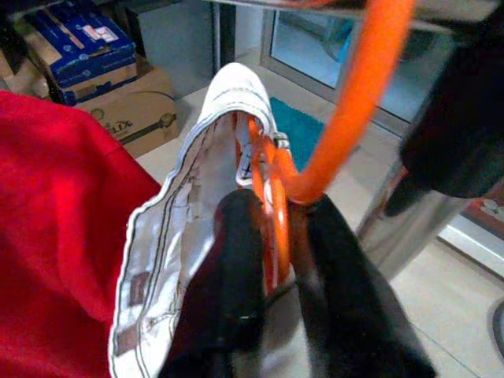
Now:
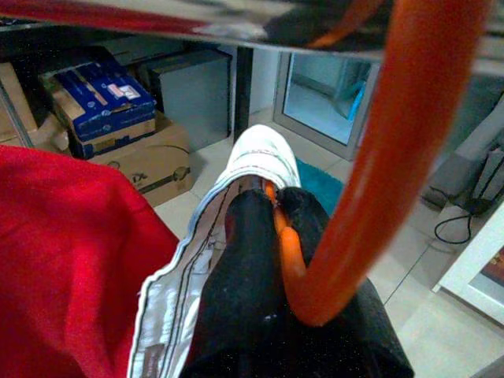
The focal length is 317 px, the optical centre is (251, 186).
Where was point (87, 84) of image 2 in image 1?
[61, 26]
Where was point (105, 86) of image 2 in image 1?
[79, 27]
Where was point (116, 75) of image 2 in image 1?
[91, 16]
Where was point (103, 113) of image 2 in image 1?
[81, 57]
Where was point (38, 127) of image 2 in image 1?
[15, 74]
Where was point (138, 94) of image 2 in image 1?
[115, 37]
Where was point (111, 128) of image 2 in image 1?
[91, 74]
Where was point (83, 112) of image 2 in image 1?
[60, 56]
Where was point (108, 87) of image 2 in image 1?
[83, 28]
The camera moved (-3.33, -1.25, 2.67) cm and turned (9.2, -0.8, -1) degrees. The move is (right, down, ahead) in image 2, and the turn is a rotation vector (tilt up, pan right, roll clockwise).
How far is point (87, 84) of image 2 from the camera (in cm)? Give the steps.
In image 1: (61, 26)
Lens distortion: small
With the camera's turn undone = (61, 26) rotated by (-9.2, 0.8, 1) degrees = (81, 84)
Shift in x = 81 - 87 = -6 px, too small to triangulate
Depth by eye: about 93.4 cm
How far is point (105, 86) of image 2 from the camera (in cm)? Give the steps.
In image 1: (79, 27)
Lens distortion: small
With the camera's turn undone = (79, 27) rotated by (-9.2, 0.8, 1) degrees = (98, 85)
Shift in x = 98 - 105 = -7 px, too small to triangulate
Depth by eye: about 94.4 cm
